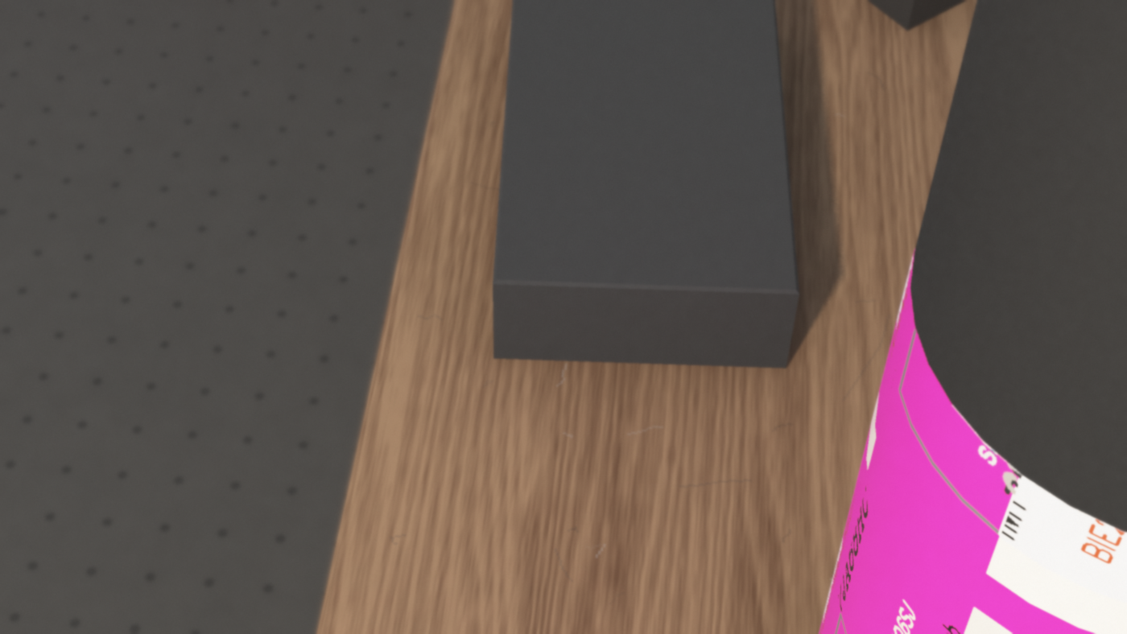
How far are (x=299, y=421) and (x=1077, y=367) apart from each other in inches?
52.75

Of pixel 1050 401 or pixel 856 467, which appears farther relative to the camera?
pixel 856 467

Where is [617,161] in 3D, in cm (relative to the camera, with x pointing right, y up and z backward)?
(1.4, 4.1, -46.9)

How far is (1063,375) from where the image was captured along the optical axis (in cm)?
23.3

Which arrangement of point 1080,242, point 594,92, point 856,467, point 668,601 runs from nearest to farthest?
point 1080,242 → point 668,601 → point 856,467 → point 594,92

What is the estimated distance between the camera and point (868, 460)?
0.305 m

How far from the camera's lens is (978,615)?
0.277 m

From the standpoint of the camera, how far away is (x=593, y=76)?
491 mm

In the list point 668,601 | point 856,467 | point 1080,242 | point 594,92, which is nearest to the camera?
point 1080,242

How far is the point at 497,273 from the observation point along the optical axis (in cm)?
44.2

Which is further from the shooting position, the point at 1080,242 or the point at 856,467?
the point at 856,467

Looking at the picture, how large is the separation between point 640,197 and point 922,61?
0.434ft

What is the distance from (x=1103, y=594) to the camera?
256 mm

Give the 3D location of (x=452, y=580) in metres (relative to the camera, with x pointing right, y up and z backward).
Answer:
(-0.026, -0.062, -0.419)

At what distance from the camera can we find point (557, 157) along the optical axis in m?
0.470

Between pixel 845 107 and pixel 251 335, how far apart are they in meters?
1.130

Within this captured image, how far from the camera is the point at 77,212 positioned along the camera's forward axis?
1693mm

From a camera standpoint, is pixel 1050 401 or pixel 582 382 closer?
pixel 1050 401

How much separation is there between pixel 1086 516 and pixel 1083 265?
0.145 feet

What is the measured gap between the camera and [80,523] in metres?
1.460

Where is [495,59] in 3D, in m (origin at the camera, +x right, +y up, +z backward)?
(-0.021, 0.079, -0.541)

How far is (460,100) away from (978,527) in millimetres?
296

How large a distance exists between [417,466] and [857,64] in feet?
0.653
